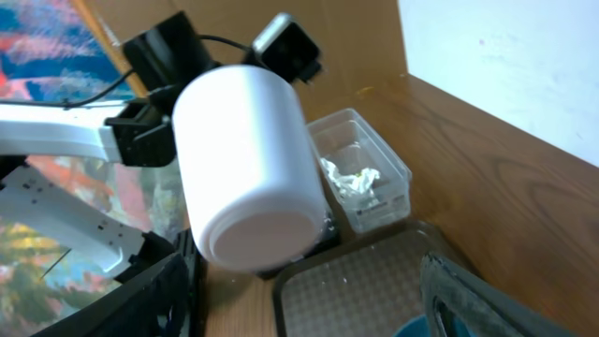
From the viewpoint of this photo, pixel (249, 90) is 5.8 inches away.
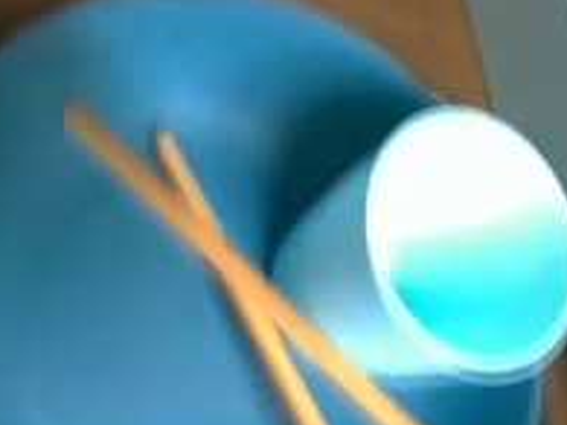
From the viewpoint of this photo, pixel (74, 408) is 11.3 inches away.
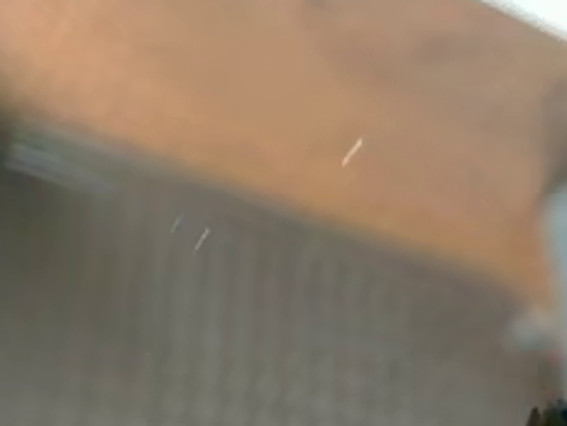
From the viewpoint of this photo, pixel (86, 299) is 15.2 inches away.
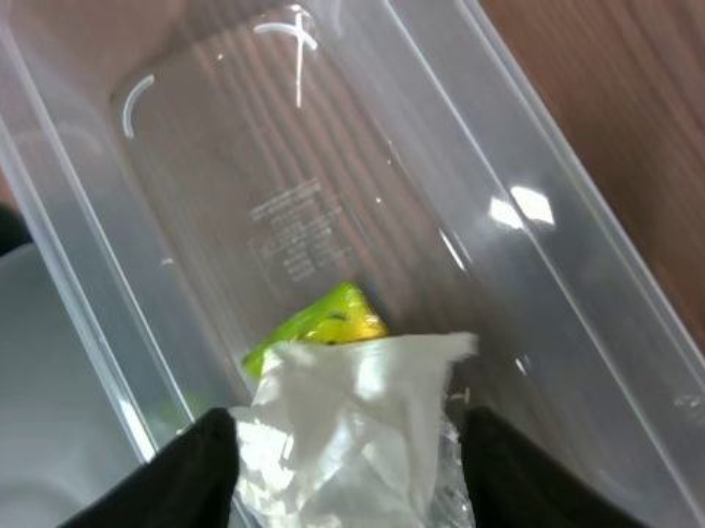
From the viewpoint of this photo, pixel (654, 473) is 8.5 inches away.
